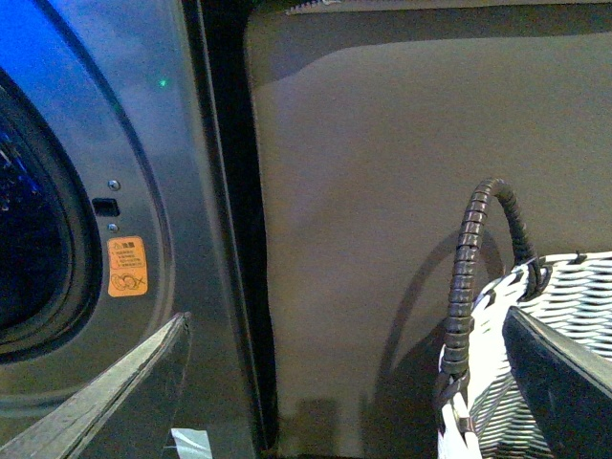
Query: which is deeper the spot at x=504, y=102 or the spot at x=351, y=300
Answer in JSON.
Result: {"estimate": "spot at x=351, y=300"}
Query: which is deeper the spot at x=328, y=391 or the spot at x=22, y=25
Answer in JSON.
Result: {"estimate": "spot at x=328, y=391"}
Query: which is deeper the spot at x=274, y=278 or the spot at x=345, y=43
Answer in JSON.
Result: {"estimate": "spot at x=274, y=278"}
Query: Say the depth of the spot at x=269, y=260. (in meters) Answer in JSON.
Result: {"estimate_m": 0.349}
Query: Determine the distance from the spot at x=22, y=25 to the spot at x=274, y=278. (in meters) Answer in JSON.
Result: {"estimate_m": 0.256}
